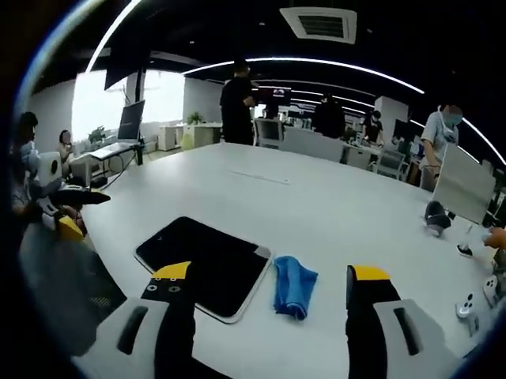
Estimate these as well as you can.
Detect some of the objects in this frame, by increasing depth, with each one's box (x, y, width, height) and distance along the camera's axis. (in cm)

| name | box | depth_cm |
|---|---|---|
| blue cloth | [274, 256, 44, 65] | 20.8 |
| black tablet | [136, 217, 135, 107] | 24.6 |
| black monitor | [118, 100, 27, 41] | 68.2 |
| silver laptop | [90, 100, 55, 59] | 70.0 |
| office chair | [373, 148, 32, 32] | 209.8 |
| office chair | [254, 118, 29, 30] | 221.2 |
| black monitor | [255, 88, 36, 18] | 268.0 |
| white cabinet | [183, 123, 38, 25] | 372.2 |
| white cabinet | [158, 126, 18, 25] | 379.7 |
| green potted plant | [187, 111, 17, 14] | 384.0 |

